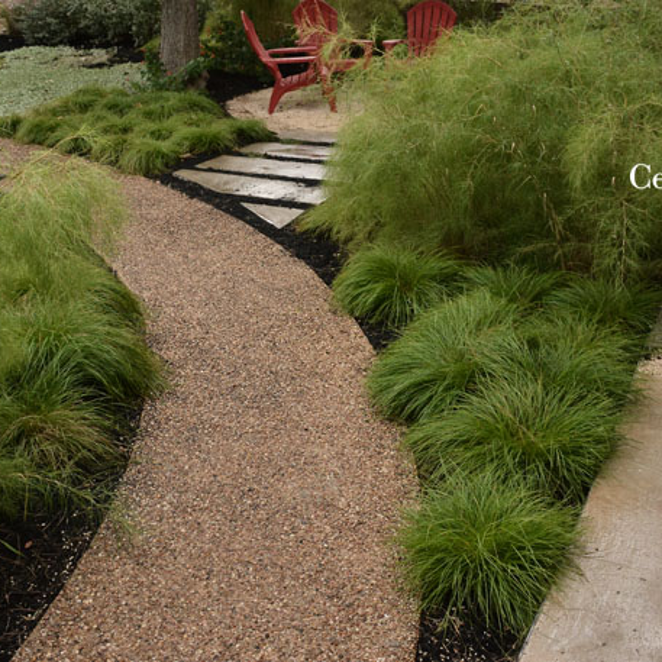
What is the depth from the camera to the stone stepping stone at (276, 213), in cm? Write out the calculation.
Opposite edges: (242, 204), (304, 210)
Physical size across the view ≈ 38.0 cm
Size in pixels = √((304 - 242)² + (210 - 204)²) = 62 px
Focal length ≈ 910 px
Depth = focal length × physical size / size in pixels = 910 × 38.0 / 62 = 557.7 cm
